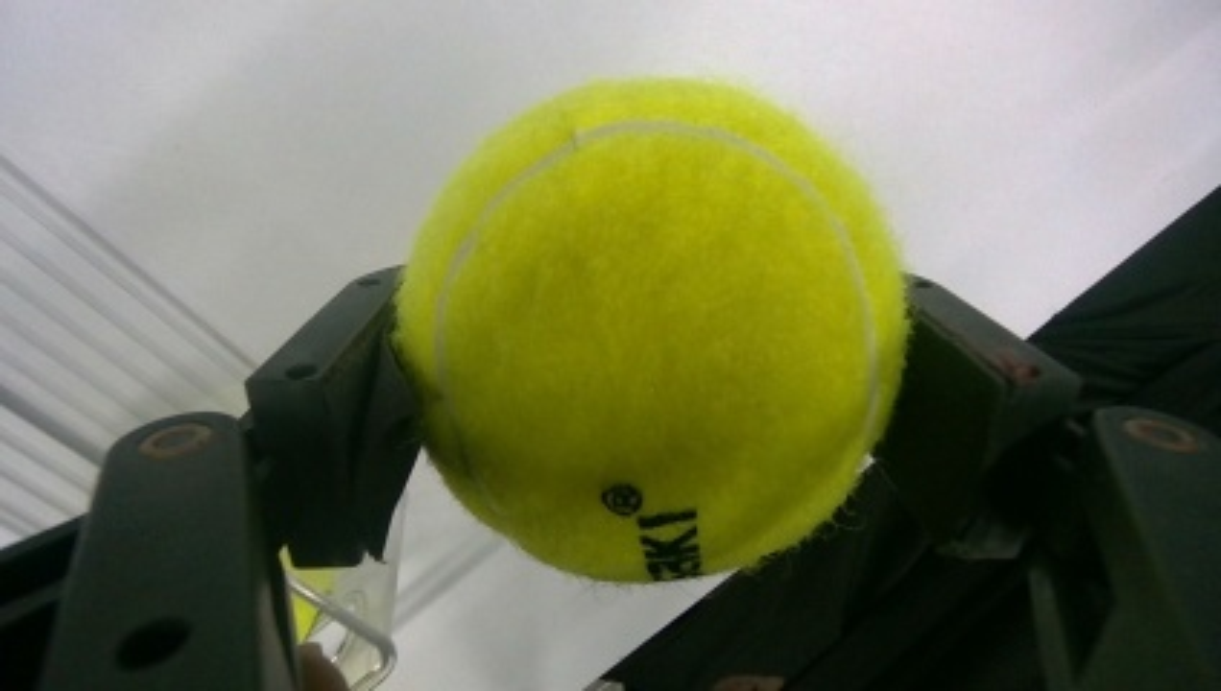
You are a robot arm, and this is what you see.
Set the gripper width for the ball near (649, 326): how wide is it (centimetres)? 6.8 centimetres.
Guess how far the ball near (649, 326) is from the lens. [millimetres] 76 millimetres.
